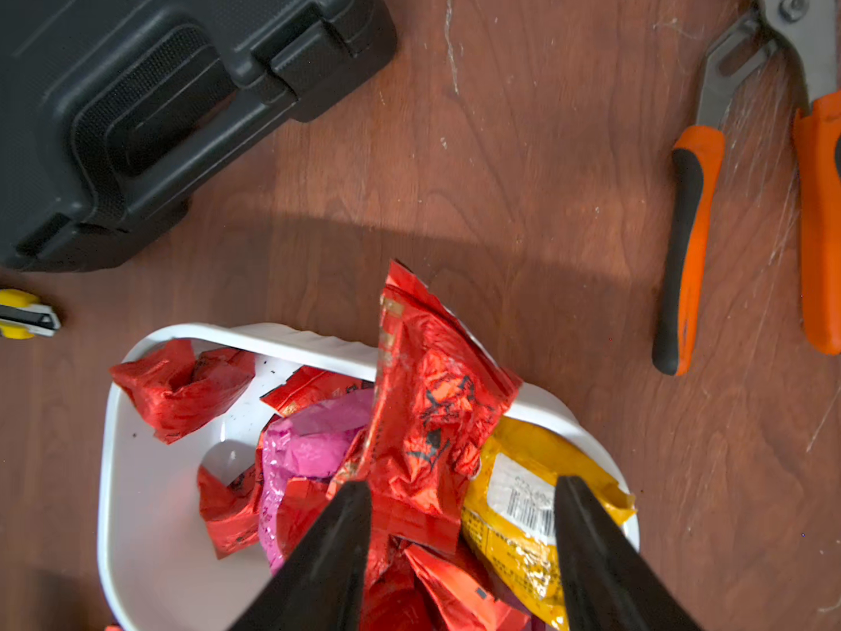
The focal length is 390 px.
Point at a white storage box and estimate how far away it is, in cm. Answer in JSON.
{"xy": [171, 588], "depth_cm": 21.0}
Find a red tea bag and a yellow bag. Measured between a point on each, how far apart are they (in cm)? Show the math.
Red tea bag: at (179, 388), depth ≈ 18.2 cm
Yellow bag: at (527, 455), depth ≈ 14.2 cm
Gap across the image ≈ 15.8 cm
Depth gap = 18.2 - 14.2 = 4.0 cm
Distance = √(gap across the image² + depth gap²) = √(15.8² + 4.0²) = 16.3 cm
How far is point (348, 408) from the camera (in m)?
0.179
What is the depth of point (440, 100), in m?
0.212
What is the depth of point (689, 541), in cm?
21.1
